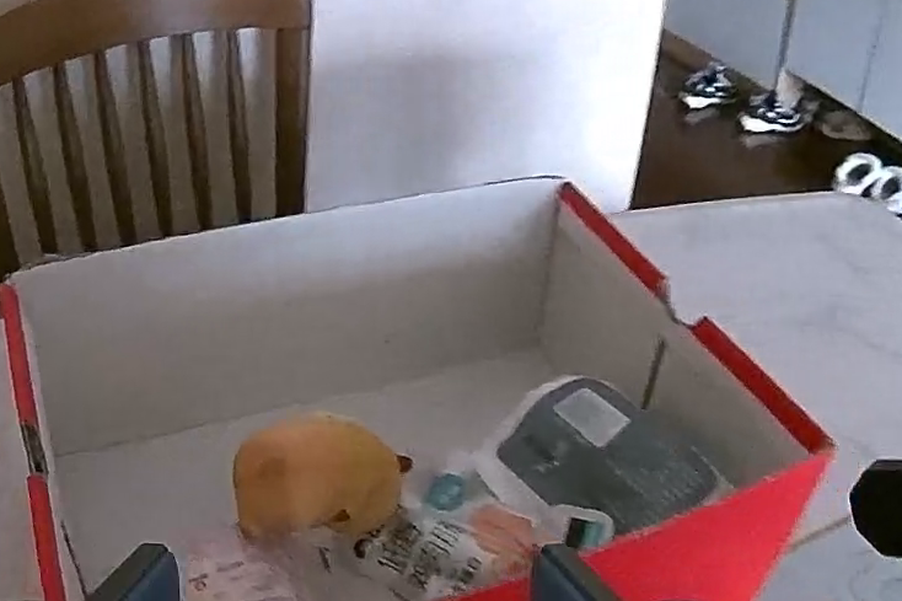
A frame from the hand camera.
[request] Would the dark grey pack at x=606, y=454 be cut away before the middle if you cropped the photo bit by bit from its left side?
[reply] no
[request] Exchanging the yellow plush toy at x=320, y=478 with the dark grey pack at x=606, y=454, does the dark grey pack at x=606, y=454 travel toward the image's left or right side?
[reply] left
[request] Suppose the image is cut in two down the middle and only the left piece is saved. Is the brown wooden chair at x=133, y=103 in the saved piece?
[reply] yes
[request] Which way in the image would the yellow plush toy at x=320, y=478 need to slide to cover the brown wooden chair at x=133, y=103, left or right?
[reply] left
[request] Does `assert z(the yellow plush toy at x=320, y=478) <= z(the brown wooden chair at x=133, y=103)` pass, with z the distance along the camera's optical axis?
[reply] yes
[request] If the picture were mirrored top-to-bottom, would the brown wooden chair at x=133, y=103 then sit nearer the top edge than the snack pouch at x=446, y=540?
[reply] no
